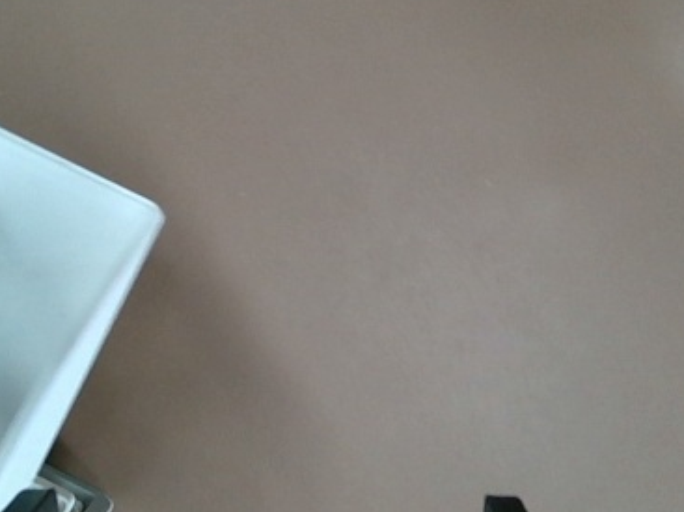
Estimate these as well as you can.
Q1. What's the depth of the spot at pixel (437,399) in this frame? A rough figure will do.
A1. Depth: 49 centimetres.

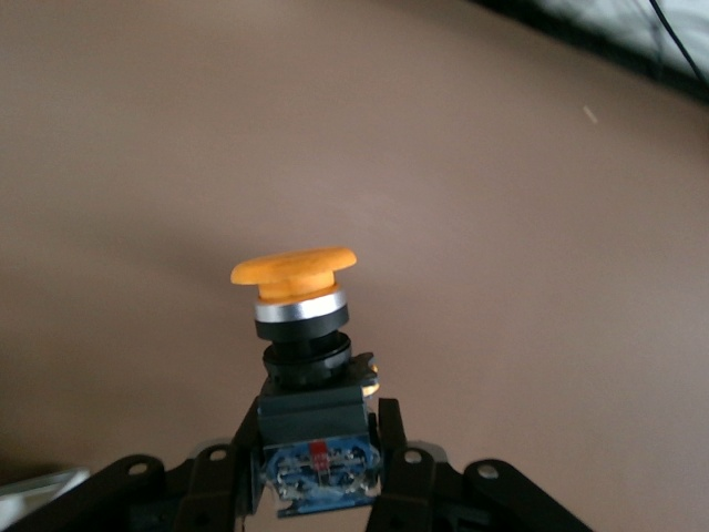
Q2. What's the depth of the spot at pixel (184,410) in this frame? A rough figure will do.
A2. Depth: 49 centimetres.

